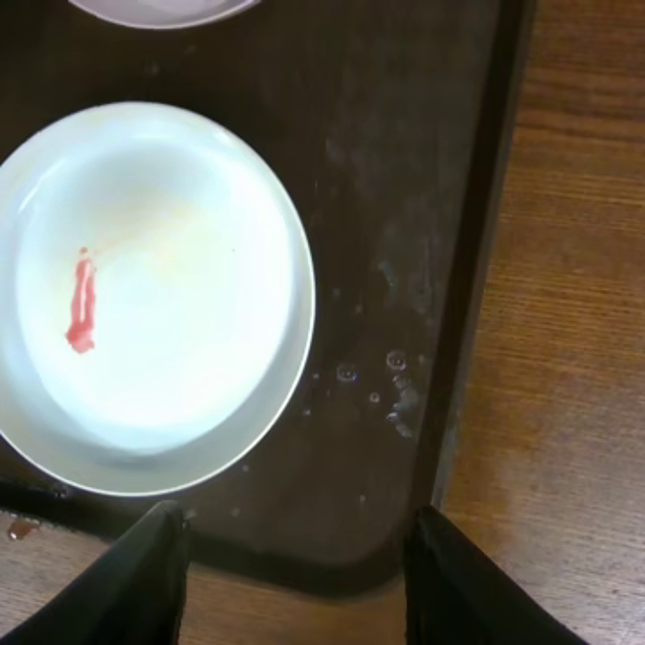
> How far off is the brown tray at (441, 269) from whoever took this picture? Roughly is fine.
269mm
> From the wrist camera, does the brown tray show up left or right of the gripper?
Right
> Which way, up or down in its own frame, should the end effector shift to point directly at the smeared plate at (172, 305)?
Down
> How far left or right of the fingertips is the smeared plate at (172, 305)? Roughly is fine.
Left by 62mm
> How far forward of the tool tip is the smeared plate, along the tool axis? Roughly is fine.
199mm
